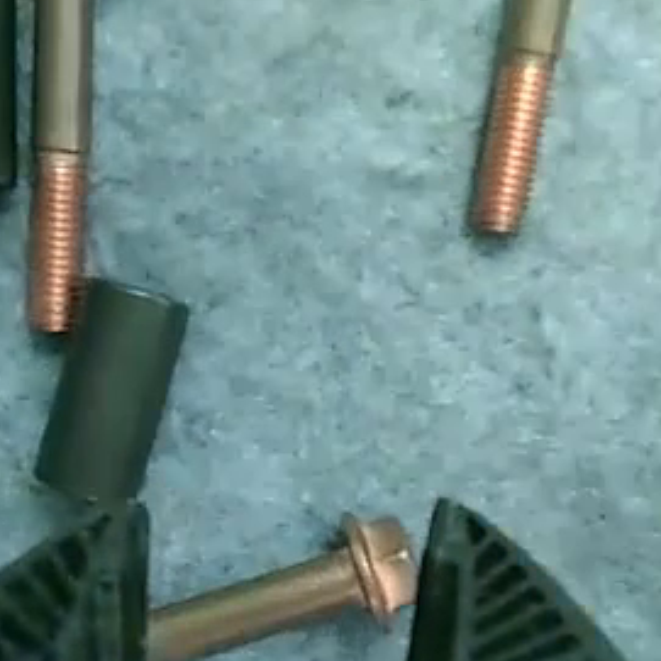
- sleeve pixel: (110, 386)
